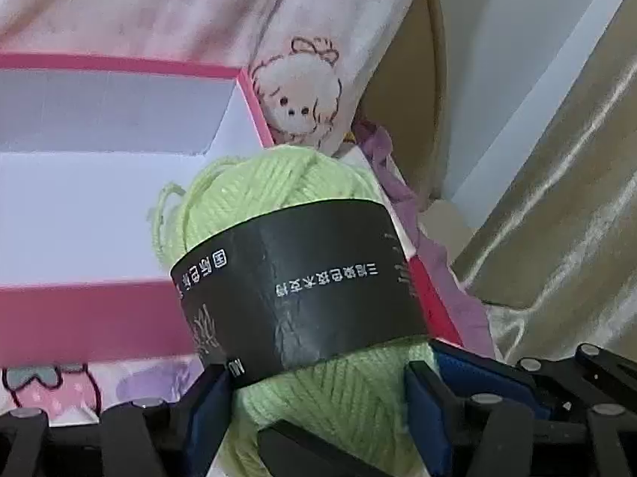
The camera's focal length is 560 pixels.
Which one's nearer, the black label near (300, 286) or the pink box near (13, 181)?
the black label
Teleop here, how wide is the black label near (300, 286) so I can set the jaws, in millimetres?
around 40 millimetres
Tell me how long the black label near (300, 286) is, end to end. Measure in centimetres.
around 6.4 centimetres
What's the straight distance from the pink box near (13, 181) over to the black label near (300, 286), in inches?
around 14.3 inches
